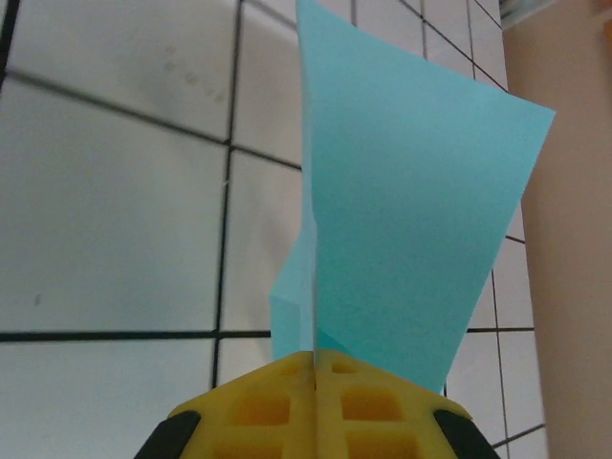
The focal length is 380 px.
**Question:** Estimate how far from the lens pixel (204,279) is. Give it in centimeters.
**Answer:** approx. 18.6 cm

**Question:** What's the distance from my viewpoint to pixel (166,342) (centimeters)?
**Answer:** approx. 16.9 cm

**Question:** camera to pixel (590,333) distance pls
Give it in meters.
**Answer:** approx. 0.434 m

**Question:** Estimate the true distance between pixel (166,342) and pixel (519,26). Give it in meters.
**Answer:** approx. 0.661 m

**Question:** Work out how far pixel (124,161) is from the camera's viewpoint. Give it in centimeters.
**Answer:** approx. 17.0 cm

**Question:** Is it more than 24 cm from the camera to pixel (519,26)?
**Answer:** yes

